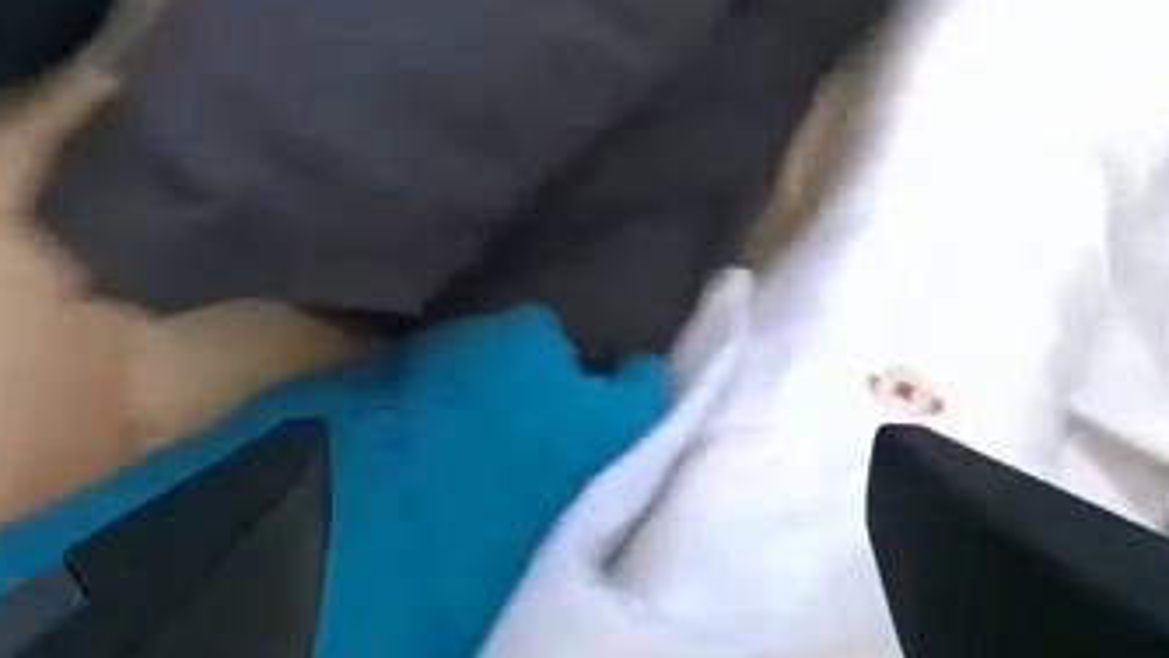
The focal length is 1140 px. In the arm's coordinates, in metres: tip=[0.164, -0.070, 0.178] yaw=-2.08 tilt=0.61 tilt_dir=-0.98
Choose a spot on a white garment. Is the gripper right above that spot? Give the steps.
White garment: at (848, 313)
Where the gripper would land: (364, 474)
Error right in the picture ≈ 0.109 m
Error up in the picture ≈ 0.037 m
Picture right, in the arm's axes = (cos(yaw), sin(yaw)) = (cos(-2.08), sin(-2.08)) = (-0.487, -0.873)
Picture up, in the arm's axes = (-sin(yaw), cos(yaw)) = (0.873, -0.487)
Move = error right * picture right + error up * picture up = 0.109 * (-0.487, -0.873) + 0.037 * (0.873, -0.487) = (-0.021, -0.113) m
New position = tip + move = (0.164, -0.070) + (-0.021, -0.113) = (0.143, -0.183) m
Distance to move = sqrt((-0.021)^2 + (-0.113)^2) = 0.115 m
Lined up (within 0.02 m)? 0.115 >= 0.02, so no
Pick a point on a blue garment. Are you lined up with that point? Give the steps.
Blue garment: at (383, 505)
Where the gripper would land: (364, 474)
Error right in the picture ≈ 0.004 m
Error up in the picture ≈ -0.006 m
Picture right, in the arm's axes = (cos(yaw), sin(yaw)) = (cos(-2.08), sin(-2.08)) = (-0.487, -0.873)
Picture up, in the arm's axes = (-sin(yaw), cos(yaw)) = (0.873, -0.487)
Move = error right * picture right + error up * picture up = 0.004 * (-0.487, -0.873) + (-0.006) * (0.873, -0.487) = (-0.007, -0.001) m
New position = tip + move = (0.164, -0.070) + (-0.007, -0.001) = (0.157, -0.071) m
Distance to move = sqrt((-0.007)^2 + (-0.001)^2) = 0.007 m
Lined up (within 0.02 m)? 0.007 < 0.02, so yes
